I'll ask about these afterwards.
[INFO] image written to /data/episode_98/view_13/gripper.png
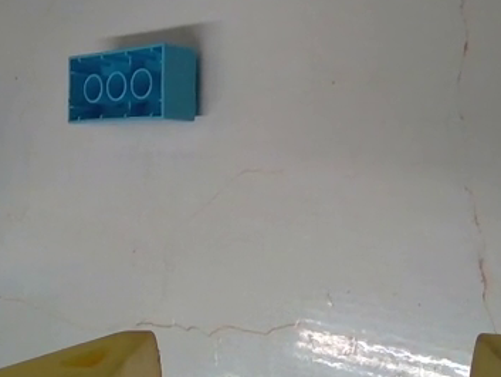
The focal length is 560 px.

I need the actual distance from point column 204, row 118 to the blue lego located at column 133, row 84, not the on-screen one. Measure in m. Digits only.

0.033

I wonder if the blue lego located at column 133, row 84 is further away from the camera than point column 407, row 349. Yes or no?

yes

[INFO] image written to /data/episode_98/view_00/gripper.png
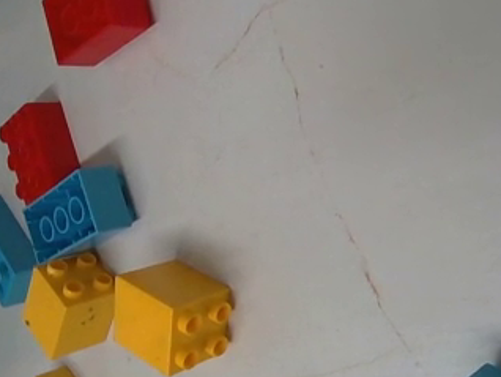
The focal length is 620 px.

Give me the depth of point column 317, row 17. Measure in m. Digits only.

0.218

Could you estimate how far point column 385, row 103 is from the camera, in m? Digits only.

0.202

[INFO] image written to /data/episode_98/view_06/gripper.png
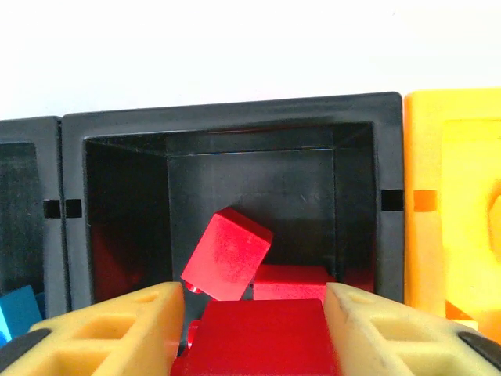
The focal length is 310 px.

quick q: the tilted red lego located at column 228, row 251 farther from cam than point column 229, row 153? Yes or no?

no

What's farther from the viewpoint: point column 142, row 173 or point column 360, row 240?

point column 142, row 173

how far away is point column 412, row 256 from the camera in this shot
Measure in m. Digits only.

0.098

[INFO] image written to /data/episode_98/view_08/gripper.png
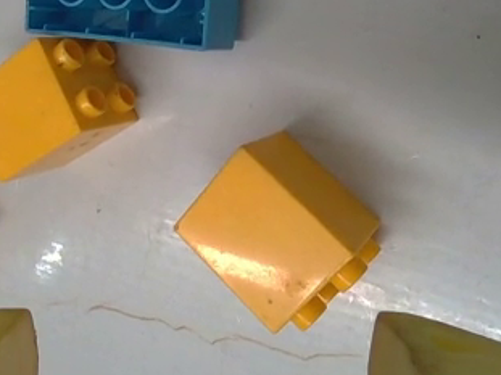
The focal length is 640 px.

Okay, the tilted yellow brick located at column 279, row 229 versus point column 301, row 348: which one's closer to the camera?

tilted yellow brick located at column 279, row 229

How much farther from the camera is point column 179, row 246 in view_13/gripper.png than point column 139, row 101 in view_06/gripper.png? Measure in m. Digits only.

0.073

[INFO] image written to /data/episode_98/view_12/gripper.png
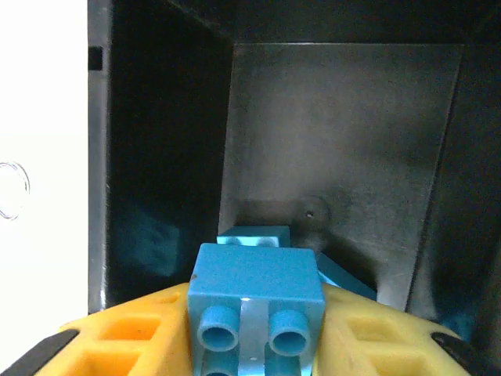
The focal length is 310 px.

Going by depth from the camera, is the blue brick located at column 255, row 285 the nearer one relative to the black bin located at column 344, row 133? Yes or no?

yes

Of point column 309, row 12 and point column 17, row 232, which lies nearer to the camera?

point column 309, row 12

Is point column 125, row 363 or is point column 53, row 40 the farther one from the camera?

point column 53, row 40

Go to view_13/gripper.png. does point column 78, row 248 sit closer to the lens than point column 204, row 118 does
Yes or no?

no

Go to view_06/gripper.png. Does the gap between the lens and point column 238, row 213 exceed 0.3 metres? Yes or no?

no

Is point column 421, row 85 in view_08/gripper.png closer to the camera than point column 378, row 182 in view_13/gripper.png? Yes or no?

yes

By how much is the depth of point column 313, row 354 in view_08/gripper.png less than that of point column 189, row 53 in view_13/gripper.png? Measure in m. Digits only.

0.043

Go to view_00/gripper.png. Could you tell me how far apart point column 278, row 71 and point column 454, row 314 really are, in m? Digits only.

0.109

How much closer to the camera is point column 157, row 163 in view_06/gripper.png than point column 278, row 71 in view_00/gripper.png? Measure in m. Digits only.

0.063

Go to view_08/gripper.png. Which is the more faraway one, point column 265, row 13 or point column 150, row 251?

point column 150, row 251

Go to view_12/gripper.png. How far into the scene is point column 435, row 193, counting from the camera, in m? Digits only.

0.124

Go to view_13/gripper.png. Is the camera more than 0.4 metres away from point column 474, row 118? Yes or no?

no

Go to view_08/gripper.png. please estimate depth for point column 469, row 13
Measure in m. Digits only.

0.162

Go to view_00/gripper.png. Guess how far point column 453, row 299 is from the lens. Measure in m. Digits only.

0.193

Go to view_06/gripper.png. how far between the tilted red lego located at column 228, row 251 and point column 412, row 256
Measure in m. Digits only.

0.083

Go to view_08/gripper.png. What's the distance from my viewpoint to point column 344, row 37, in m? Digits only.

0.175

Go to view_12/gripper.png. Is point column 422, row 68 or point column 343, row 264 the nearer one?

point column 422, row 68

